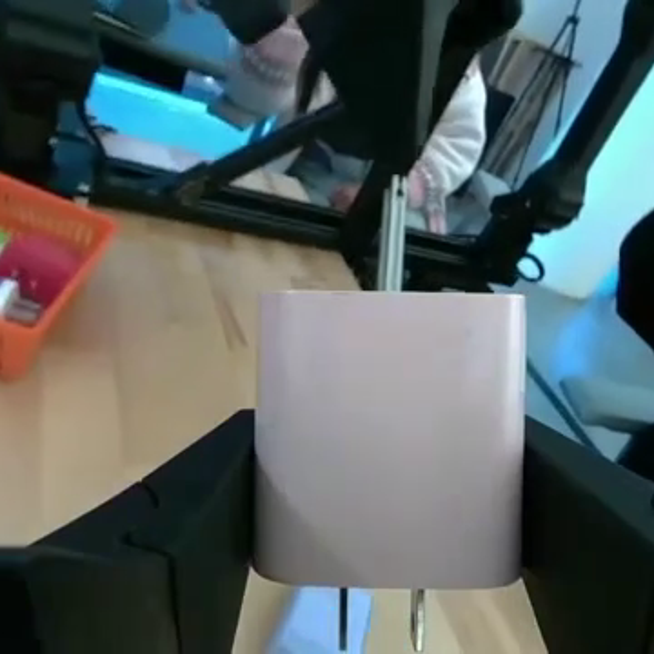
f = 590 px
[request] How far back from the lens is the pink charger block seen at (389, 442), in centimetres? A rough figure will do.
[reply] 9 cm
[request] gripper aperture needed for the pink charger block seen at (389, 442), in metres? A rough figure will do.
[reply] 0.04 m
